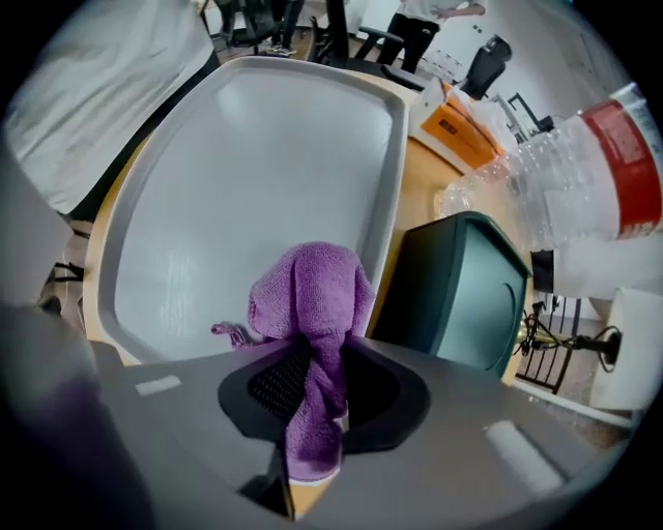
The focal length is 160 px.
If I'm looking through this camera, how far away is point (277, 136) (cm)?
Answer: roughly 13.3 centimeters
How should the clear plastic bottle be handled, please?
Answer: Please grip it gently around the middle, as thin plastic can easily be crushed.
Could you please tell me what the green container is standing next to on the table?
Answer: The large grey tray
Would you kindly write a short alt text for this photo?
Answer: A gripper holds a soft fabric item above a table in a room with office chairs and people in the background.
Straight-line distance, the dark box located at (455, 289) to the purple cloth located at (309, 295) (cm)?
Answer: roughly 9.4 centimeters
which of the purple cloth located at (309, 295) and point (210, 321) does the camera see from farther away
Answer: point (210, 321)
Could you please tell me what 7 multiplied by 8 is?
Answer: 7 multiplied by 8 is 56.
